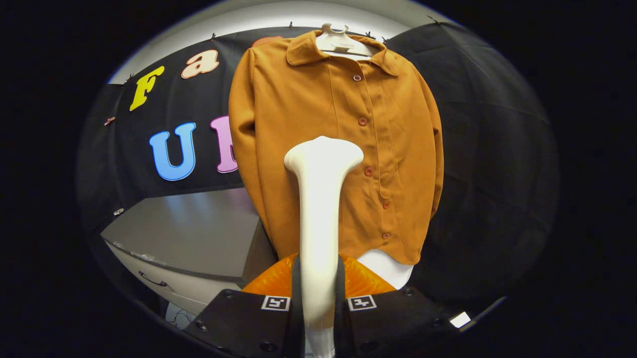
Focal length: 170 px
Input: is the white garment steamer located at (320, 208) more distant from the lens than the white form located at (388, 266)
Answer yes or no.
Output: No
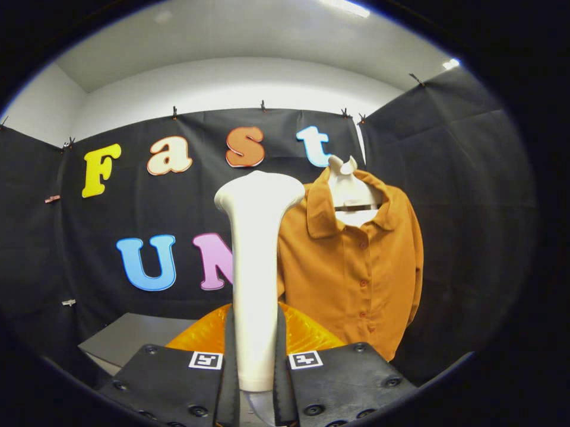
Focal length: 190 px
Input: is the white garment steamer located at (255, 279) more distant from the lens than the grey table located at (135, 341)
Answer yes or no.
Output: No
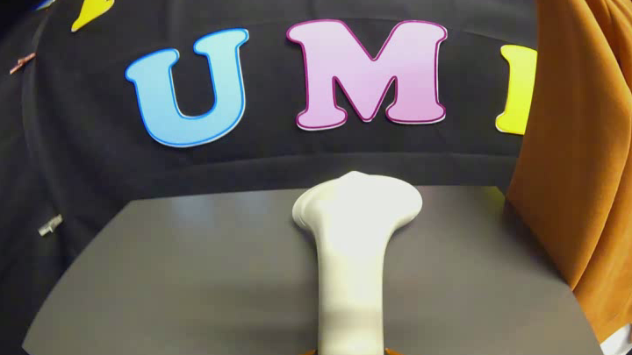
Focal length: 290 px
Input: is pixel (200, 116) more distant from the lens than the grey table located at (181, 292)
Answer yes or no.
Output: Yes
